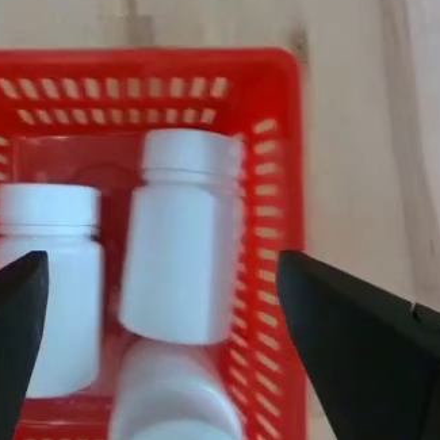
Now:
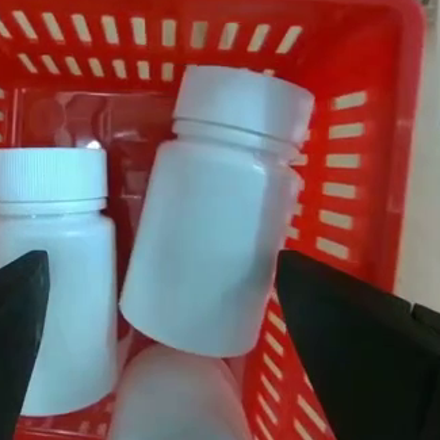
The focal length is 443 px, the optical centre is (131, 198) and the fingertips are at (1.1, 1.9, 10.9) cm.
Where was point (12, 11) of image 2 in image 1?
[20, 79]
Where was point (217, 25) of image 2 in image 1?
[166, 79]
